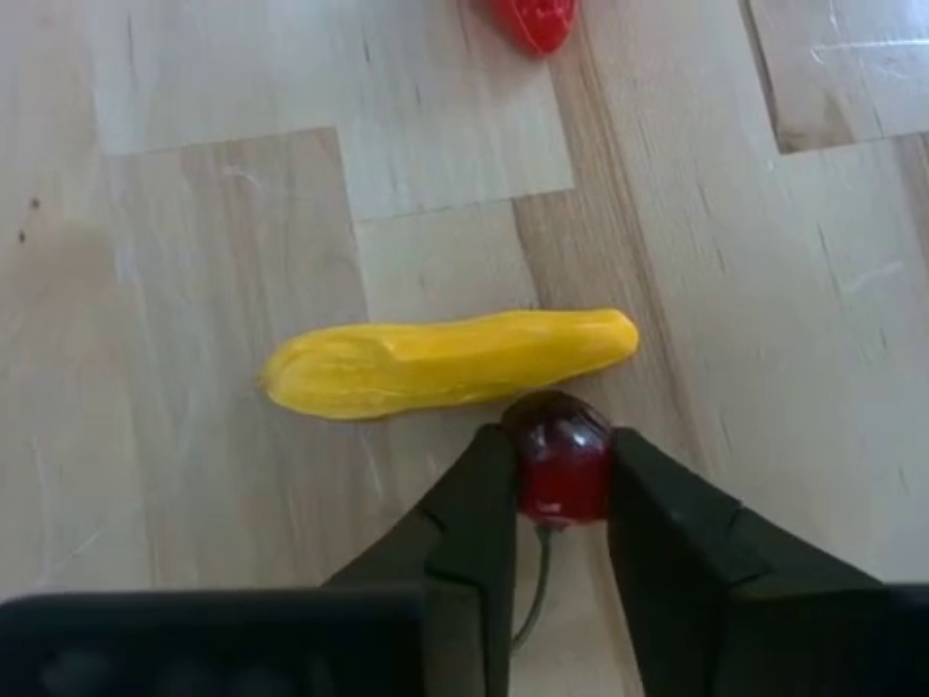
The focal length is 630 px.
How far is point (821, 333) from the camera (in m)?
0.124
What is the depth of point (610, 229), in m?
0.123
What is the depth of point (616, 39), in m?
0.129
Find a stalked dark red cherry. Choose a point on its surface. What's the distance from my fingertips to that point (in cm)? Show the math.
Where the fingertips would meet: at (574, 454), depth ~ 10.9 cm
Stalked dark red cherry: at (558, 428), depth ~ 10.1 cm
Forward = object depth - fingertip depth = 10.1 - 10.9 = -0.8 cm
Right of the fingertips ~ -0.3 cm
Down from the fingertips ~ -0.5 cm
Total distance = sqrt(forward**2 + right**2 + down**2) = sqrt((-0.8)**2 + (-0.3)**2 + (-0.5)**2) = 1.0 cm
